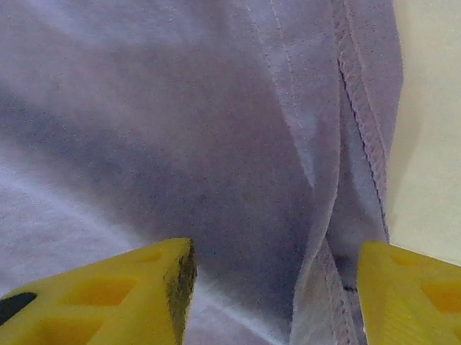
**For the tool to point directly at the t-shirt located at x=163, y=91, does it move up or down in the camera picture?**
Up.

**how far left or right do the fingers have to go to be in line with the t-shirt located at x=163, y=91**
Left 3.2cm.

**Looking at this photo, what's the depth of the t-shirt located at x=163, y=91?**
Approx. 10.0cm.

